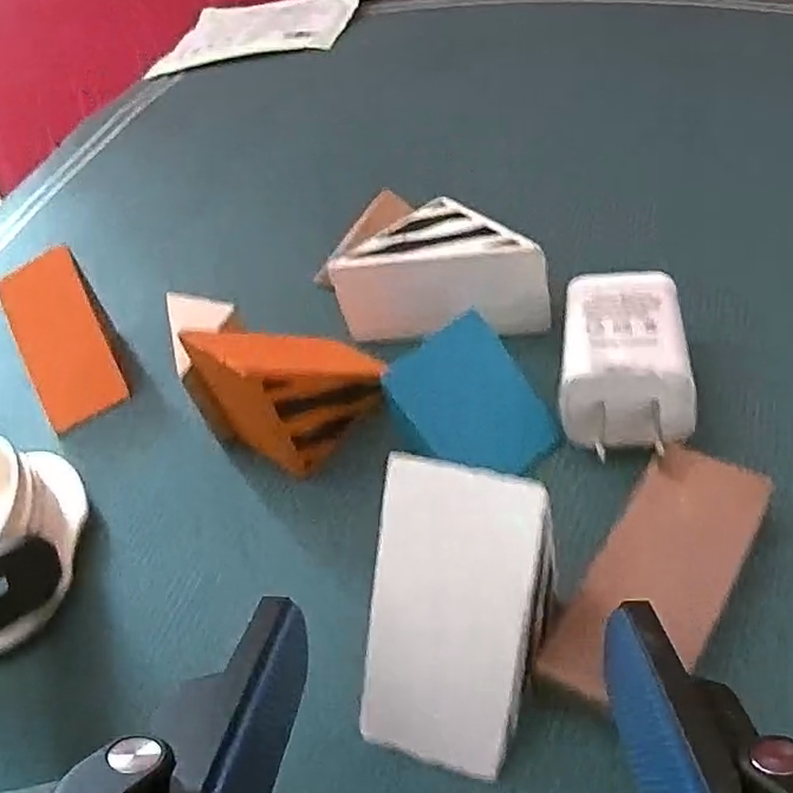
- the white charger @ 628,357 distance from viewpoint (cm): 16.1
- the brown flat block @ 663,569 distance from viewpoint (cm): 13.8
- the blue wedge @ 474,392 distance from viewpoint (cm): 17.2
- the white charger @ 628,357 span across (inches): 1.2
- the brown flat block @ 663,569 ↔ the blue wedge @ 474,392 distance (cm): 6.2
